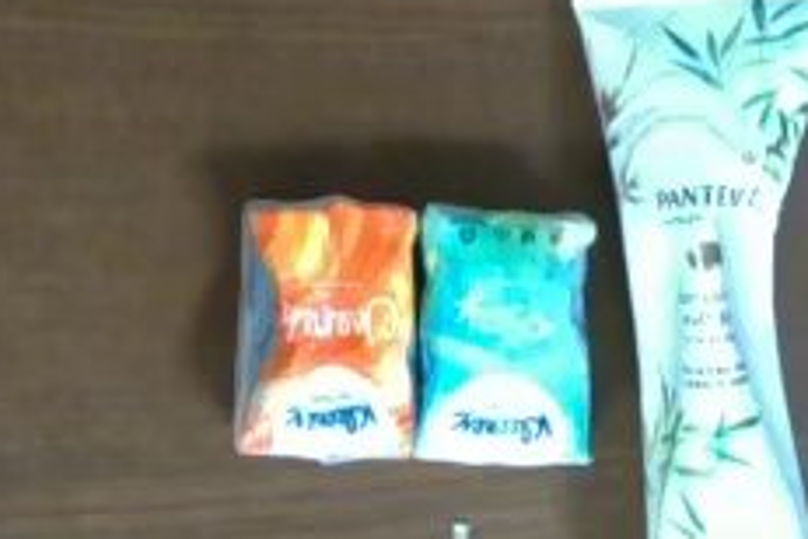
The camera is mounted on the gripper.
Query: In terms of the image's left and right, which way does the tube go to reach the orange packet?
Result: left
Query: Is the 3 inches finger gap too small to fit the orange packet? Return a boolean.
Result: false
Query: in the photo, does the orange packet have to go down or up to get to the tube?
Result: up
